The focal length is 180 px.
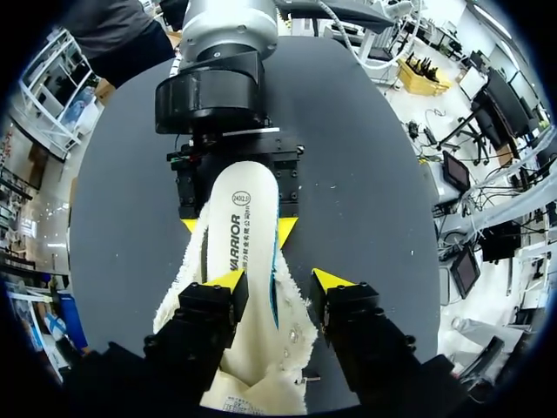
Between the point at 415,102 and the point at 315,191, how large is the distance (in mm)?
2007

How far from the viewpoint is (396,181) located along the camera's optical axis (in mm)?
210

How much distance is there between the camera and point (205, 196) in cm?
17.8

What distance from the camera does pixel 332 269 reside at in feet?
0.601

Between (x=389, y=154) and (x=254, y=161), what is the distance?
0.633ft

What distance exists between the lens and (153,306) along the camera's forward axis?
168 mm

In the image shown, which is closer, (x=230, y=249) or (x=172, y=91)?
(x=172, y=91)

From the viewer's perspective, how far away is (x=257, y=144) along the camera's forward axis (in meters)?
0.142

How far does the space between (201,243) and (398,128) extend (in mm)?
315

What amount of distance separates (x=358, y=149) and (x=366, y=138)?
0.028 m

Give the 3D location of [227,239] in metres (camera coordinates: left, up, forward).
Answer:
(0.041, -0.028, 0.139)

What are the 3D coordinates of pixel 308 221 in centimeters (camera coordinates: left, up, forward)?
(-3.0, -1.9, 19.7)

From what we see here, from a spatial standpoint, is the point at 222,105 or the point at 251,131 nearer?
the point at 222,105

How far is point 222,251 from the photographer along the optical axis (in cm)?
13.7

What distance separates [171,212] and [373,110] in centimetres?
33.6

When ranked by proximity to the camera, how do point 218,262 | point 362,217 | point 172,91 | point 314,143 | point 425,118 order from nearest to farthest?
1. point 172,91
2. point 218,262
3. point 362,217
4. point 314,143
5. point 425,118

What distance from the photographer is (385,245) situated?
18.9cm

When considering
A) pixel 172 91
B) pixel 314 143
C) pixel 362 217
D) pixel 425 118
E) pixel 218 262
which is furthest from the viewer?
pixel 425 118

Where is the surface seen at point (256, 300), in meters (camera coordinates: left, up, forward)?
(0.018, -0.072, 0.125)

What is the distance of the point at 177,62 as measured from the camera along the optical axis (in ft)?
0.424

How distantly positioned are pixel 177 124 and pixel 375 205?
213 millimetres

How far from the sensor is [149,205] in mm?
204

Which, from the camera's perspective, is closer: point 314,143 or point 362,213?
point 362,213
